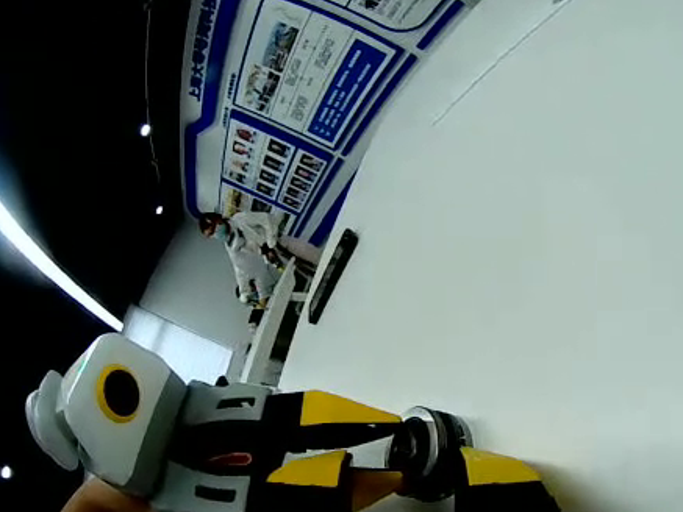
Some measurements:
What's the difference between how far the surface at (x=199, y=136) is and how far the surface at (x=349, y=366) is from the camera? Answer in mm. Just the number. 2829
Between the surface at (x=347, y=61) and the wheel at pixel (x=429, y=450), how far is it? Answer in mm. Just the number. 2462
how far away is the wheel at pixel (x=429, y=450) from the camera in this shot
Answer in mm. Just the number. 110
